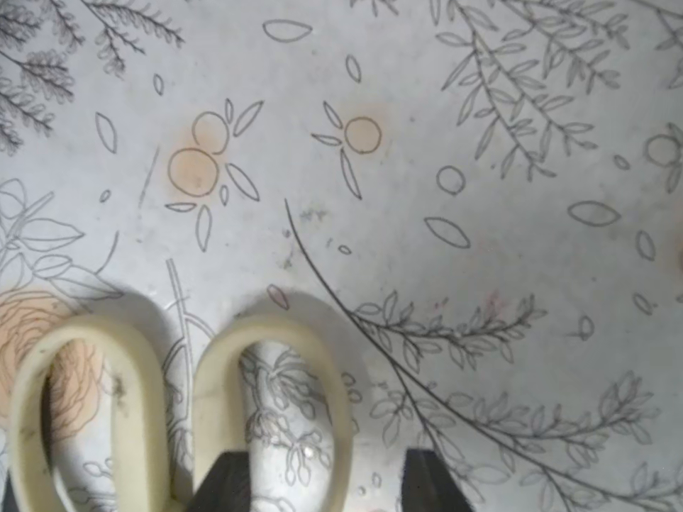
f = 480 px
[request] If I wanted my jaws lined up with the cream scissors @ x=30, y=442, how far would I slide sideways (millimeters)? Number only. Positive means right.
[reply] -78
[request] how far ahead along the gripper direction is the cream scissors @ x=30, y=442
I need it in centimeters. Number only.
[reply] 2
